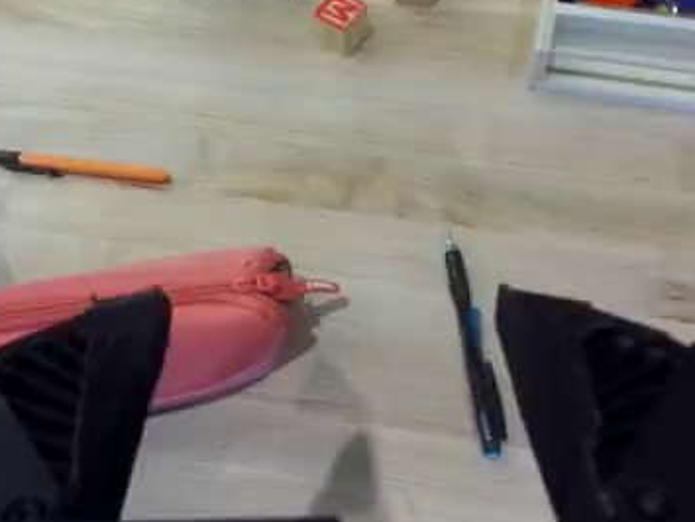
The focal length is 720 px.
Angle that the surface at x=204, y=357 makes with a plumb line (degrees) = 21°
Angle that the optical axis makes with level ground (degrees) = 66°
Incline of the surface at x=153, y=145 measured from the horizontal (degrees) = 0°
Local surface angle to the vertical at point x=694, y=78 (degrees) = 89°
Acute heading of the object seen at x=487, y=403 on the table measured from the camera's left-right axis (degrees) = 83°
